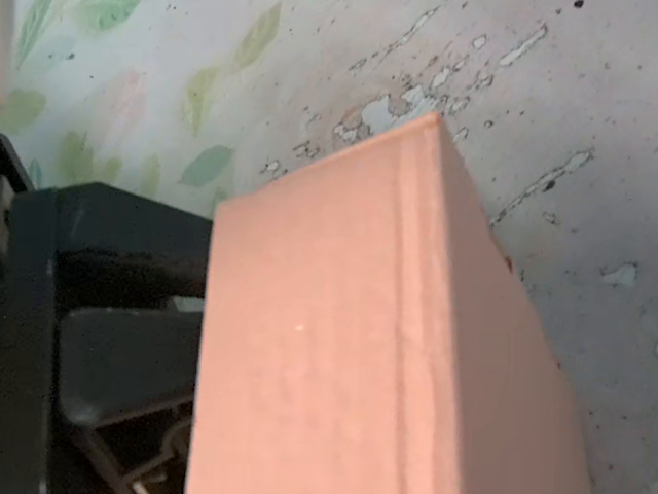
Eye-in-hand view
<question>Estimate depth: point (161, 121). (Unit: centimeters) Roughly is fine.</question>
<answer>33 centimeters</answer>
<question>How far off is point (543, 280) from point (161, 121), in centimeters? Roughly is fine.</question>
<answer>20 centimeters</answer>
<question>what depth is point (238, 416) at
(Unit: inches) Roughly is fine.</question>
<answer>4 inches</answer>
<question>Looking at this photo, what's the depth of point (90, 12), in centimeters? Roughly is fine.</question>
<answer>40 centimeters</answer>
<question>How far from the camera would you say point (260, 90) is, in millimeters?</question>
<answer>302 millimeters</answer>
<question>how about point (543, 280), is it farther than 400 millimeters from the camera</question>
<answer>nope</answer>
